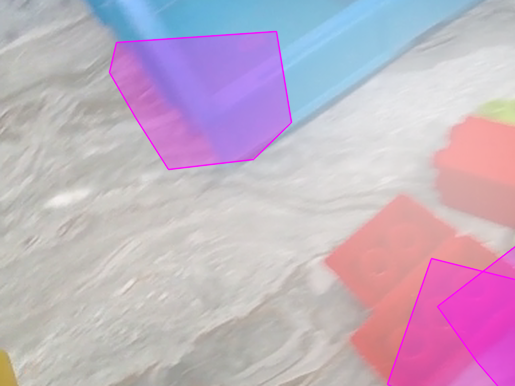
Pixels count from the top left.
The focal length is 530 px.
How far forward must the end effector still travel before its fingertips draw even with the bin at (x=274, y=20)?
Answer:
12.6 in.
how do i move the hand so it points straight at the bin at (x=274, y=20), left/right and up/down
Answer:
Right 0.0 in, up 0.5 in.
